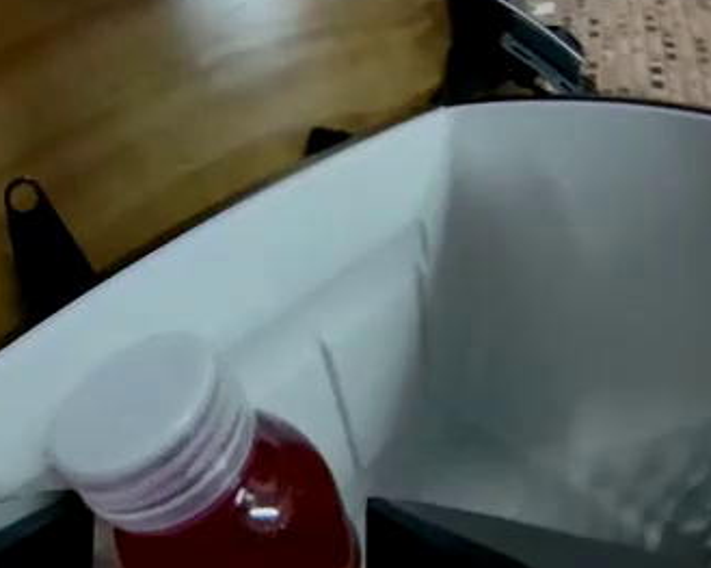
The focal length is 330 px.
Next, the distance between the point at x=528, y=394 and the point at x=87, y=206. [millimetres]
=> 250 mm
Is the point at x=528, y=394 nearer than 500 mm to the camera or not? Reply YES or NO.
=> YES
ok so the point at x=91, y=150 and the point at x=398, y=68, which one is further away from the camera in this shot
=> the point at x=398, y=68
